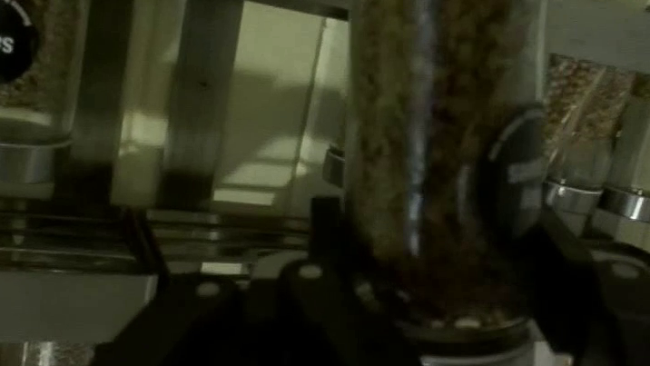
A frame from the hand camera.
Input: Which is nearer in depth, the point at (295, 210) or the Savory jar @ (6, 61)? Reply in plain English.
Output: The Savory jar @ (6, 61) is closer.
Input: Estimate the true distance between the point at (330, 13) and the Savory jar @ (6, 61). No need to be exact. Reply in plain English.
Output: Around 12 cm, point to point.
Input: If I'm looking through this camera, how far away is the spice jar @ (432, 97)? No need to be exact. Reply in plain English.
Output: Looks like 14 cm.
Input: How far into the scene is the point at (311, 273), counting from the camera? No need to be exact. Reply in plain English.
Output: Close to 12 cm.
Input: What's the depth of the point at (526, 212) in this frame? No need to be exact. Reply in plain English.
Output: Roughly 14 cm from the viewpoint.
Input: Distance of the point at (330, 13) from camera < 10 cm?
Output: No
Input: What's nearer the camera in this picture, the point at (218, 106) or the point at (445, 270)? Reply in plain English.
Output: The point at (445, 270), it seems.
